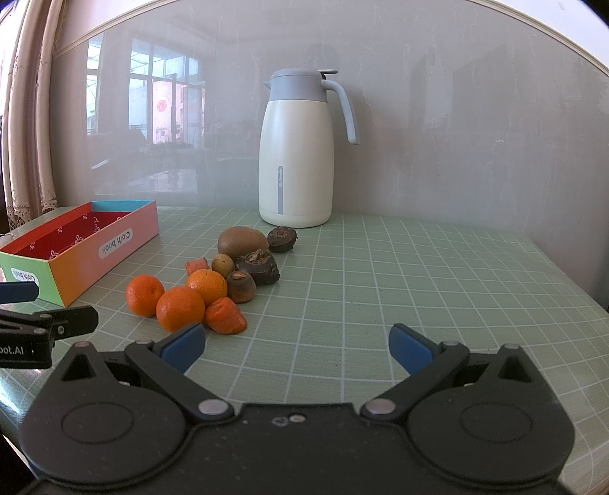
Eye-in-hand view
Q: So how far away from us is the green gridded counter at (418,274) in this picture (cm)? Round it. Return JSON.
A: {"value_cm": 33}
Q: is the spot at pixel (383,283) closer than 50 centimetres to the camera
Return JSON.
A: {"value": true}
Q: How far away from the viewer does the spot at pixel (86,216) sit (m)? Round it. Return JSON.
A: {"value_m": 0.42}
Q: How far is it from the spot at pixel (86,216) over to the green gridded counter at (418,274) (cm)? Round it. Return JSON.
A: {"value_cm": 56}
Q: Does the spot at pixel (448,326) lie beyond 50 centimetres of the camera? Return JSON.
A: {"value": false}
